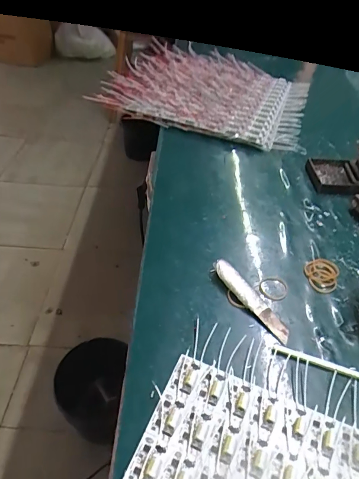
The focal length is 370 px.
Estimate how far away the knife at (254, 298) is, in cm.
36.5
